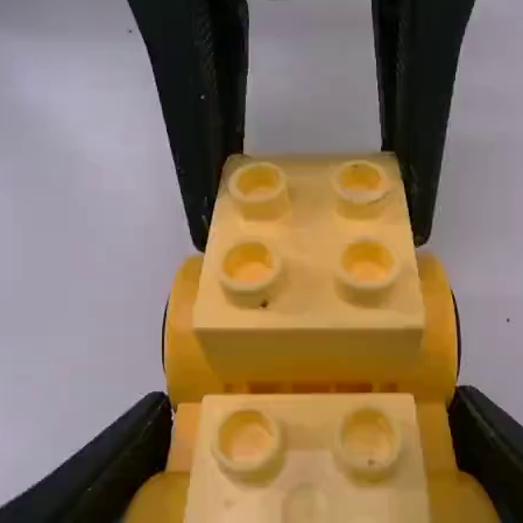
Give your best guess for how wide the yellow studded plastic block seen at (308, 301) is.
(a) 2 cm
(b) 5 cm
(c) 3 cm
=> (c)
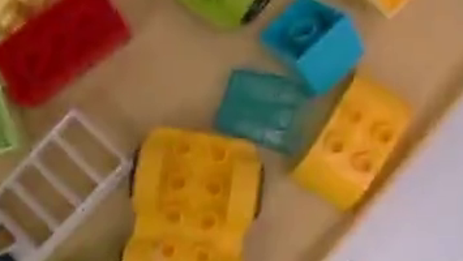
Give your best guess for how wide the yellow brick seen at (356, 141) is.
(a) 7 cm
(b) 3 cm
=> (b)
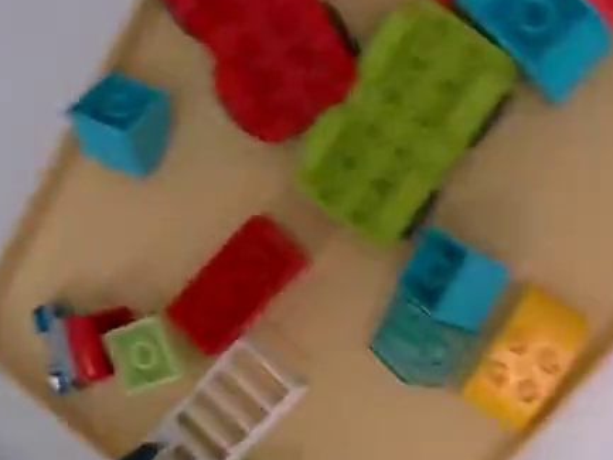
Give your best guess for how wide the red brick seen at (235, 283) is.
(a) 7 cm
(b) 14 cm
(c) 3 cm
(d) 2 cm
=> (c)
